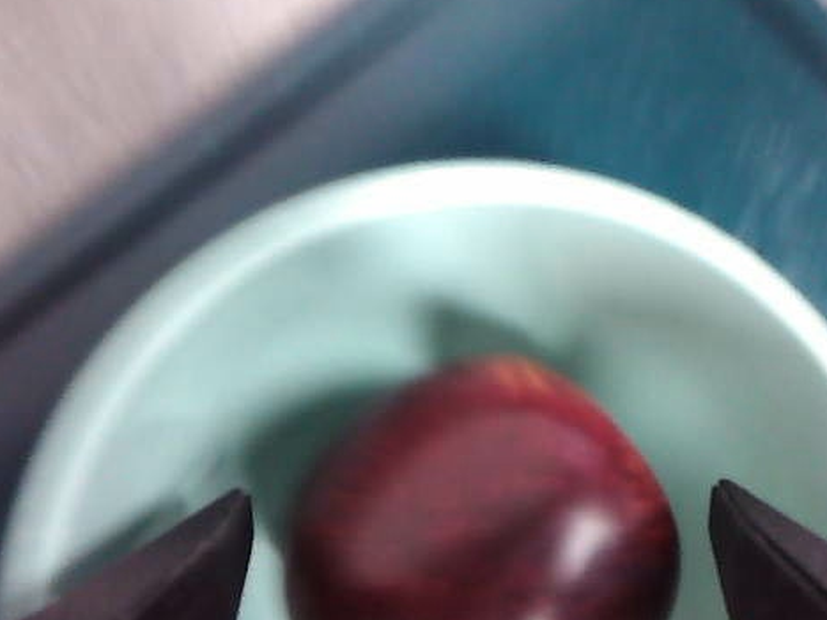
sideways alignment to the red apple @ column 484, row 551:
Left 0.1 centimeters
